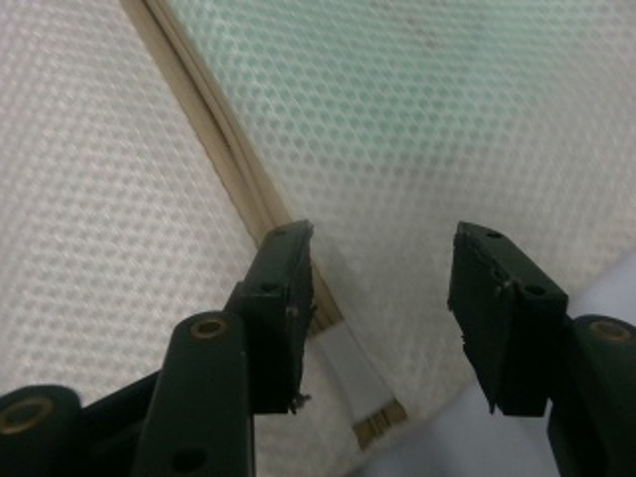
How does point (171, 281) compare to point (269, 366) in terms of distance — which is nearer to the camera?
point (269, 366)

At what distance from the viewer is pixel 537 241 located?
12.8cm

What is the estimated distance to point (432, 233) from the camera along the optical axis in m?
0.130

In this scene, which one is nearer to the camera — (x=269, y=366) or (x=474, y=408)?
(x=269, y=366)

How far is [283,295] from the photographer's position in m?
0.073

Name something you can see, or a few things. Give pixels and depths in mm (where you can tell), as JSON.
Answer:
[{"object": "mesh bag", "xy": [68, 199]}, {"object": "zipper", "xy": [207, 120], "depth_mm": 139}]

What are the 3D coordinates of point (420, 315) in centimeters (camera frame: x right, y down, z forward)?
(3.0, 2.2, 12.5)

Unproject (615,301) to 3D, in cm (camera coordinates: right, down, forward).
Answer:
(8.9, 1.9, 12.5)

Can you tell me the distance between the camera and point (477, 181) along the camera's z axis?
133 millimetres

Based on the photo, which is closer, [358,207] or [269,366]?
[269,366]

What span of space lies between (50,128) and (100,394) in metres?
0.085

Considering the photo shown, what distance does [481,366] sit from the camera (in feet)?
0.265

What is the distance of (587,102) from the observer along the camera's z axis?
138 millimetres

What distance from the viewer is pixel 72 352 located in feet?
0.405

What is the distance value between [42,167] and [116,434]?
10.6 cm

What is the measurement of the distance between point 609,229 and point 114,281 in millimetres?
149

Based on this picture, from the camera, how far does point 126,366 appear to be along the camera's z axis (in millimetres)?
121

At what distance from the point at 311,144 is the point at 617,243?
9.9 cm
